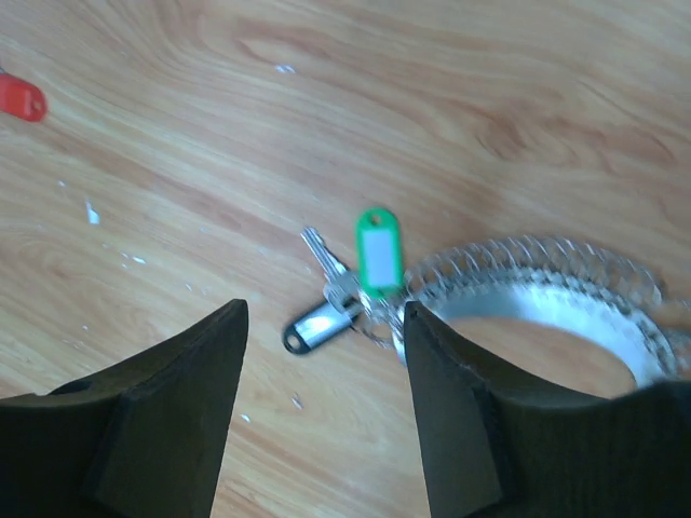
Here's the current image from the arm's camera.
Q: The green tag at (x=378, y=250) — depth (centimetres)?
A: The green tag at (x=378, y=250) sits about 21.9cm away.
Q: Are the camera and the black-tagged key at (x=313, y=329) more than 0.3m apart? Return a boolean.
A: False
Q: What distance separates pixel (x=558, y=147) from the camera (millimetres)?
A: It's about 186mm away.
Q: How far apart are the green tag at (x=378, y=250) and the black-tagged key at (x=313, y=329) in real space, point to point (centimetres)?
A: Just about 6.0cm.
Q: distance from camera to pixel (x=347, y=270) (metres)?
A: Around 0.230m.
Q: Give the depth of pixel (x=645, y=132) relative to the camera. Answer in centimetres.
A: 17.6cm or so.
